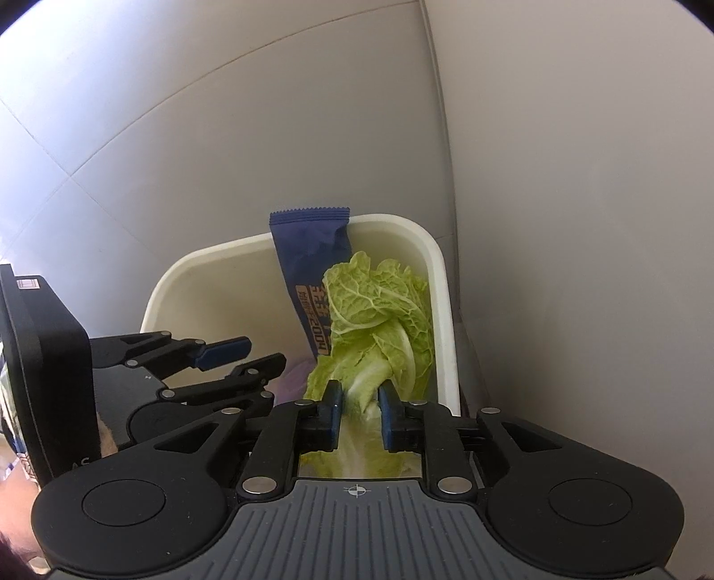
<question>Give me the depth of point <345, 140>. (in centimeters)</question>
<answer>24.6</answer>
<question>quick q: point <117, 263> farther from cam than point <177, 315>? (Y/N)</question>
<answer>Y</answer>
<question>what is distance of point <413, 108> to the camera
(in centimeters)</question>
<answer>22.8</answer>
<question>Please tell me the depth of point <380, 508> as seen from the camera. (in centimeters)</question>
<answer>5.1</answer>
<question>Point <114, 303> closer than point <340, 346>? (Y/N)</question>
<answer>N</answer>
